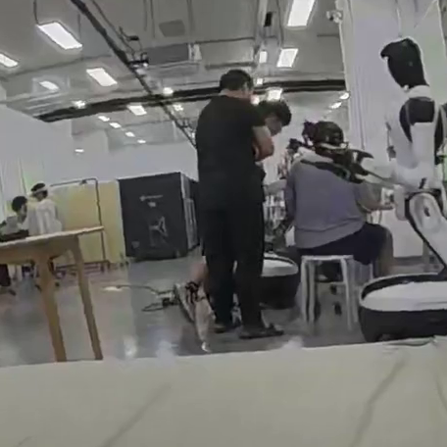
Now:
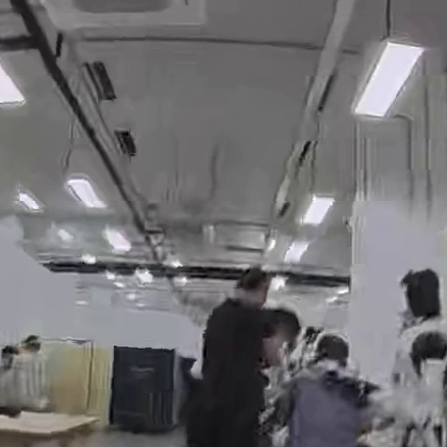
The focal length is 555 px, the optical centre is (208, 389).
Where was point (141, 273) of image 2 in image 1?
[134, 106]
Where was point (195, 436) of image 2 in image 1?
[207, 243]
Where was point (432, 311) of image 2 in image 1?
[417, 80]
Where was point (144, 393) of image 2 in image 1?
[157, 220]
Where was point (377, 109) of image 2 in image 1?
out of view
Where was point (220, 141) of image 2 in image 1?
out of view
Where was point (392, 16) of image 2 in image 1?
out of view
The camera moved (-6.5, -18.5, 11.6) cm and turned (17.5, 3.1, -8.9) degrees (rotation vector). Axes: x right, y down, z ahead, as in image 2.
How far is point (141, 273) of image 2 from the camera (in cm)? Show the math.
In image 1: (134, 106)
Lens distortion: too large to triangulate
Depth ≈ 839.5 cm
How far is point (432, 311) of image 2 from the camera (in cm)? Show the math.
In image 1: (417, 80)
Lens distortion: too large to triangulate
Depth ≈ 252.6 cm
